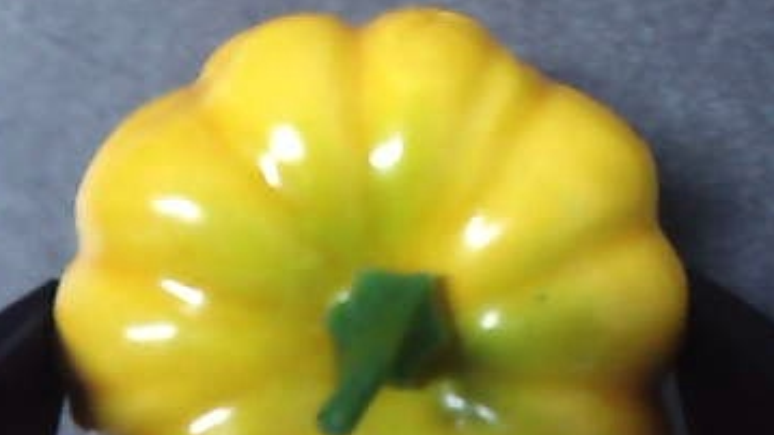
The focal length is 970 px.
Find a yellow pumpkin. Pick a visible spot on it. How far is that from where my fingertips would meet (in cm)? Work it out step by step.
Where the fingertips would meet: at (376, 310), depth: about 12.3 cm
Yellow pumpkin: at (374, 298), depth: about 9.5 cm
Forward = object depth - fingertip depth = 9.5 - 12.3 = -2.8 cm
Right of the fingertips: about 0.0 cm
Down from the fingertips: about -0.8 cm
Straight-line distance = sqrt(forward^2 + right^2 + down^2) = sqrt((-2.8)^2 + 0.0^2 + (-0.8)^2) = 2.9 cm
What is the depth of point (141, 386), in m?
0.10
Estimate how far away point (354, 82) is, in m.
0.10
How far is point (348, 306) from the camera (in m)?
0.10
